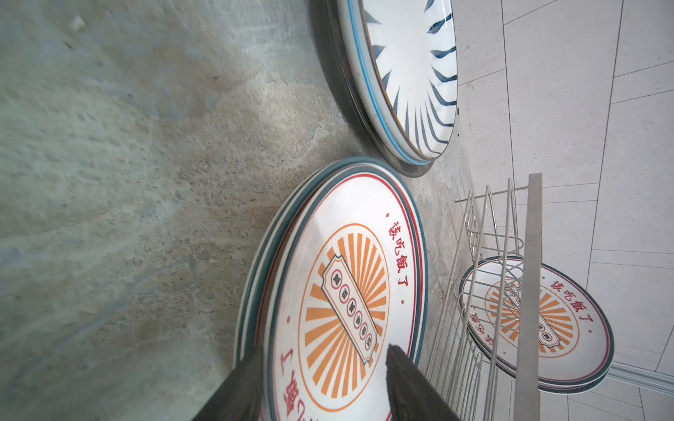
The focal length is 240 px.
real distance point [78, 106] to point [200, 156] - 0.040 meters
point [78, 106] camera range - 0.080 meters
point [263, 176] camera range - 0.133 meters
